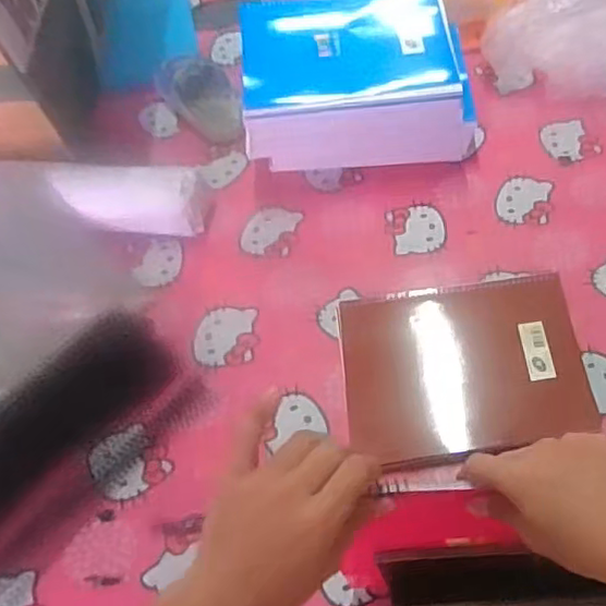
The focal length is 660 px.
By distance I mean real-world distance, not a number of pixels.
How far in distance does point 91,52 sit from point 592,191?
73.4 cm

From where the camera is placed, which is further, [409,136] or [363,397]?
[409,136]

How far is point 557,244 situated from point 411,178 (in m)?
0.22

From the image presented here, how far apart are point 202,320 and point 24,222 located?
0.26 m

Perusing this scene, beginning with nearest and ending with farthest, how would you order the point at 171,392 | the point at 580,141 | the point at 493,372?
the point at 493,372 → the point at 171,392 → the point at 580,141

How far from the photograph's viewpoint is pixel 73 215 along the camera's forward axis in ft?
2.97

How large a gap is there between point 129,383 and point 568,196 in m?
0.57

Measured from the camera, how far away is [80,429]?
2.494 ft

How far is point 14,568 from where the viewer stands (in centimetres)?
69.3

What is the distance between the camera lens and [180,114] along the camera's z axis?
3.430 ft

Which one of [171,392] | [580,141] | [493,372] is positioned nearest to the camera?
[493,372]

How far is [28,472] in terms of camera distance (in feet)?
2.43

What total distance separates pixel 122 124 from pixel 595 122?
2.146 feet

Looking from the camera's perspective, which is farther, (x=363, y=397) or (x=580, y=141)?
(x=580, y=141)

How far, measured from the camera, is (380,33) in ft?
2.88

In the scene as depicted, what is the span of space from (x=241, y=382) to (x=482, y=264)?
0.31 meters

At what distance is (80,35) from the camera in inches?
41.99

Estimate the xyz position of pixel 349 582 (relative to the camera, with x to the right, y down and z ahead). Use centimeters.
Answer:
(4.5, 25.9, 59.0)

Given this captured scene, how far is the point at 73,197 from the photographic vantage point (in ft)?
3.00

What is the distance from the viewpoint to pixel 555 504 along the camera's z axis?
1.190 ft

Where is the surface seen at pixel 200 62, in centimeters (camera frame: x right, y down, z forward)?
(-12.9, -34.1, 106.8)

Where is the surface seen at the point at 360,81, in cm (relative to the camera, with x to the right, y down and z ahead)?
(8.1, -26.7, 84.9)
